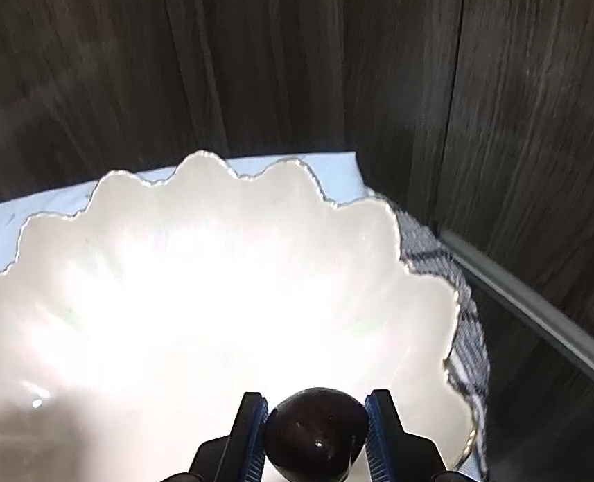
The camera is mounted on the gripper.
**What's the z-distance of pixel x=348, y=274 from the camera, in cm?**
22.8 centimeters

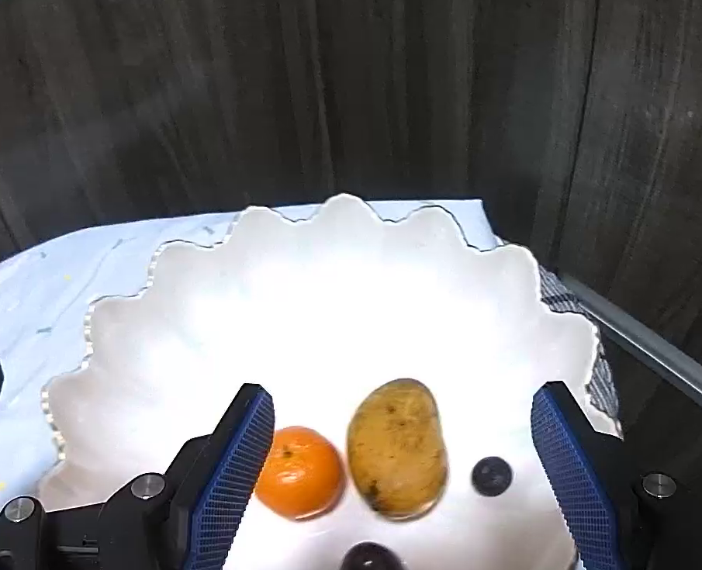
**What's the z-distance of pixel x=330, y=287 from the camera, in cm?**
31.7 centimeters

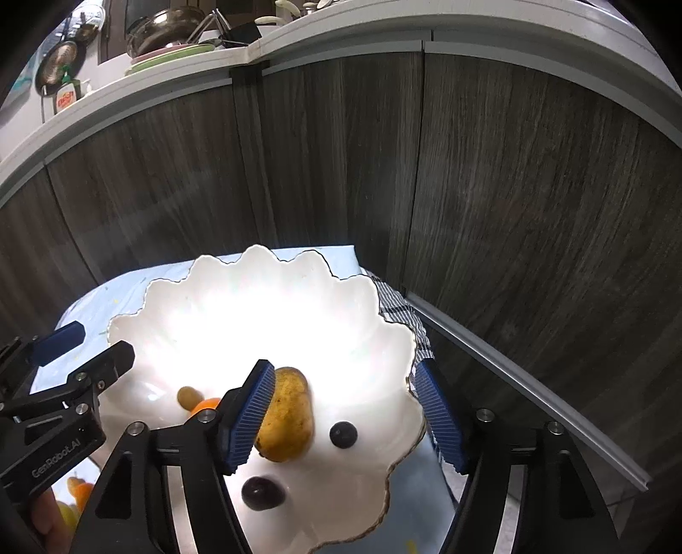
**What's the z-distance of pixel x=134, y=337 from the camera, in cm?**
20.0 centimeters

